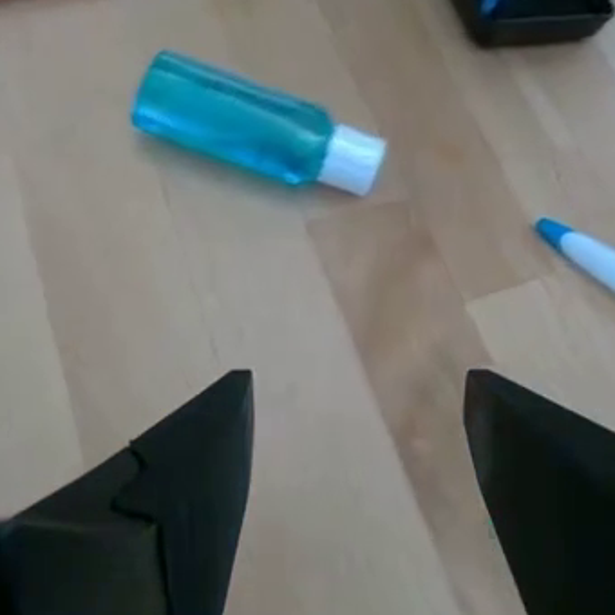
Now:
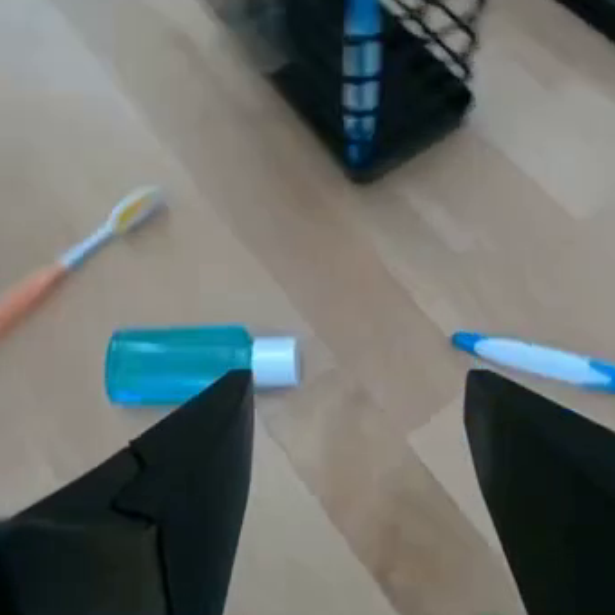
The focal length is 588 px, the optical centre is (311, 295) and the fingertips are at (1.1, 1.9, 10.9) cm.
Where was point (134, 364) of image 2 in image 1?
[175, 97]
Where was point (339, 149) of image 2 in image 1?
out of view
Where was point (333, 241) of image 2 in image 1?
[433, 81]
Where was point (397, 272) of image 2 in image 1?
[492, 138]
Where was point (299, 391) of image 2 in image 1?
[363, 206]
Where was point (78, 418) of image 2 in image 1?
[84, 142]
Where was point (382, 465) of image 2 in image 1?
[431, 326]
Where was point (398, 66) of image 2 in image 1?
out of view
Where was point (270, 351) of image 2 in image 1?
[354, 145]
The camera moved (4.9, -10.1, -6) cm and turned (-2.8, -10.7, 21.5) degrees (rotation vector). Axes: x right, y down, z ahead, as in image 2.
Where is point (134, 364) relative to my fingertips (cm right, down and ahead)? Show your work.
Same point in image 1: (175, 97)
Lens distortion: small
Without the rotation = (175, 97) rotated by (2.8, 10.7, -21.5) degrees = (217, 116)
Disparity in y = 116 - 364 = -248 px
Pixels from centre = 116 - 295 = -179 px
Depth = (focal length * move down - pixels from centre * move ahead) / disparity = (588 * (-10.1) - (-179) * (-6)) / (-248) = (-5938.8 - 1074) / (-248) = -7012.8 / (-248) = 28.3 cm
Right of the camera = (x - centre x) * depth / focal length = (134 - 311) * 28.3 / 588 = -8.5 cm
Down from the camera = (y - centre y) * depth / focal length = (364 - 295) * 28.3 / 588 = 3.3 cm
Offset = (right, down, depth) - fingertips = (-8.5, 3.3, 28.3) - (1.1, 1.9, 10.9) = (-9.6, 1.4, 17.4) cm
Between the fingers? no
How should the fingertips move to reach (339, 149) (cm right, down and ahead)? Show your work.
Same point in image 1: out of view, so can't triangulate
Depth by eye ~ 31.1 cm
Right of the camera = (x - centre x) * depth / focal length = (339 - 311) * 31.1 / 588 = 1.5 cm
Down from the camera = (y - centre y) * depth / focal length = (149 - 295) * 31.1 / 588 = -7.7 cm
Offset = (right, down, depth) - fingertips = (1.5, -7.7, 31.1) - (1.1, 1.9, 10.9) = (0.4, -9.6, 20.2) cm
Between the fingers? no
